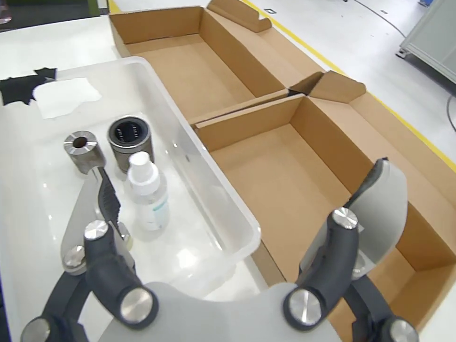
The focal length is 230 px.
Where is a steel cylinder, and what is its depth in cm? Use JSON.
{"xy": [82, 150], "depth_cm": 27.6}
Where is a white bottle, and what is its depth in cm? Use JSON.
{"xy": [146, 190], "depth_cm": 20.7}
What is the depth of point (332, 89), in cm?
43.1
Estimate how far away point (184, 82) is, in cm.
45.1
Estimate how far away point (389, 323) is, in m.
0.066
